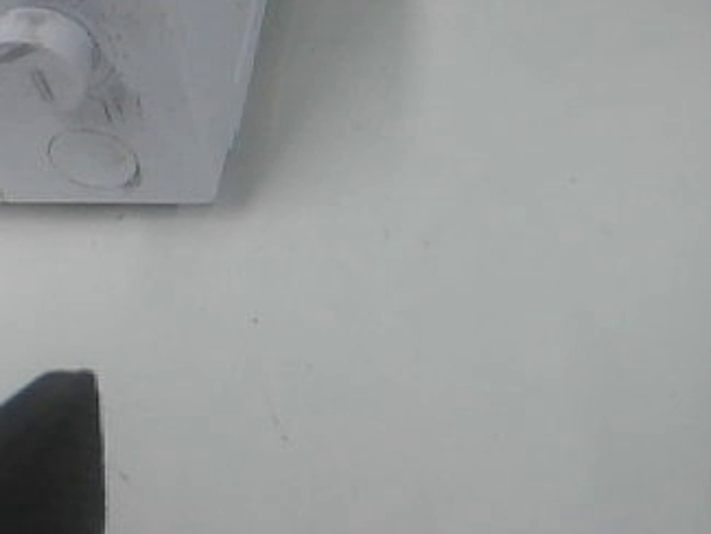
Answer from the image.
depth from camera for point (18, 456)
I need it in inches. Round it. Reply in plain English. The z-distance from the camera to point (18, 456) is 4 inches.
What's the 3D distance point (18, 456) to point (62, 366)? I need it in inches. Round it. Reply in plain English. Between point (18, 456) and point (62, 366), the distance is 14 inches.
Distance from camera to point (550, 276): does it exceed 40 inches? no
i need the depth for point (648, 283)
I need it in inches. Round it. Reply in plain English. Point (648, 283) lies at roughly 18 inches from the camera.
